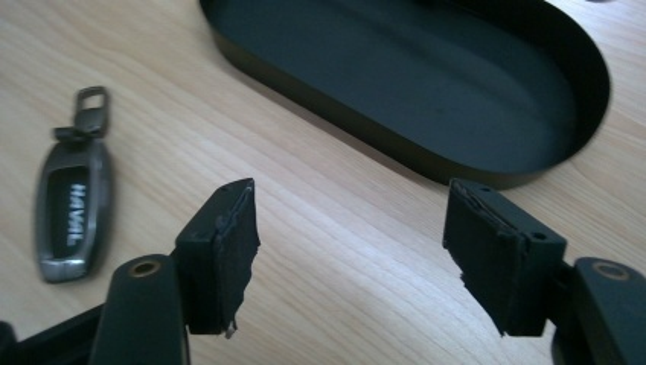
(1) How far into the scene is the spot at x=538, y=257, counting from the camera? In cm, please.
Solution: Depth: 6.6 centimeters.
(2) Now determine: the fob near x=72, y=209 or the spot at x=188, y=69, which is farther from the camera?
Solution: The more distant is the spot at x=188, y=69.
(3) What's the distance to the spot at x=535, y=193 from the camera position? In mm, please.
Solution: Roughly 209 millimeters.
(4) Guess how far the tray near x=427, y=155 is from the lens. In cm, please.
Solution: Estimated at 19.3 centimeters.
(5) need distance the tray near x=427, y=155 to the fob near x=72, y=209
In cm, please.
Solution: ~20.6 centimeters
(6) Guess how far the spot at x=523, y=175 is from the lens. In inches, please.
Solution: The spot at x=523, y=175 sits about 7.6 inches away.
